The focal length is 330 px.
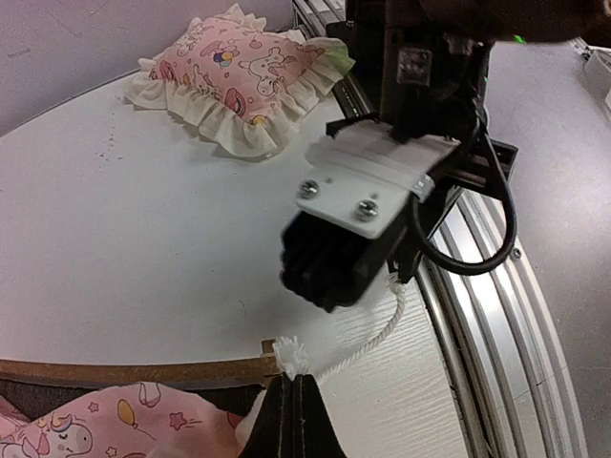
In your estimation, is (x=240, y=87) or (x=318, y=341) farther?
(x=240, y=87)

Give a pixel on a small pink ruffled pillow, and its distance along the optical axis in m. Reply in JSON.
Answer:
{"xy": [243, 72], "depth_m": 0.318}

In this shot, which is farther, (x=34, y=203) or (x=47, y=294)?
(x=34, y=203)

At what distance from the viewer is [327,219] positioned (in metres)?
0.113

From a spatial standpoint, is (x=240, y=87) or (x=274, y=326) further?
(x=240, y=87)

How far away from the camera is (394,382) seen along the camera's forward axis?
0.235 m

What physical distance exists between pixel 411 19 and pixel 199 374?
0.200 m

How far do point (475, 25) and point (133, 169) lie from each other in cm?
36.0

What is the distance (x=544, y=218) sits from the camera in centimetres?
27.1

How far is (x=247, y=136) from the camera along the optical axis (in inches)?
12.85

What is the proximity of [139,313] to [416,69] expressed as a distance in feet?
0.949

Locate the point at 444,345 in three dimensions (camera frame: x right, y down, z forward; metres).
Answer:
(0.126, 0.104, 0.244)

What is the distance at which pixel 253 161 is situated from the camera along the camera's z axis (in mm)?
332

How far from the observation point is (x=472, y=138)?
0.122 metres

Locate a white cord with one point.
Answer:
(368,343)

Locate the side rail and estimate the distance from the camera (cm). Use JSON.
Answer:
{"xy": [143, 370], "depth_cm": 15.0}

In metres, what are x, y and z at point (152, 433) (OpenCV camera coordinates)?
(-0.070, 0.102, 0.125)

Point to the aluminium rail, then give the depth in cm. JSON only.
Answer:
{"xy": [496, 315], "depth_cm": 23.9}

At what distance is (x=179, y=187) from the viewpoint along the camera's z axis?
326 mm

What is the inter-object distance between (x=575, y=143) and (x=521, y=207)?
0.546 ft

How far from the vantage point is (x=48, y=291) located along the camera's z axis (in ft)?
0.933
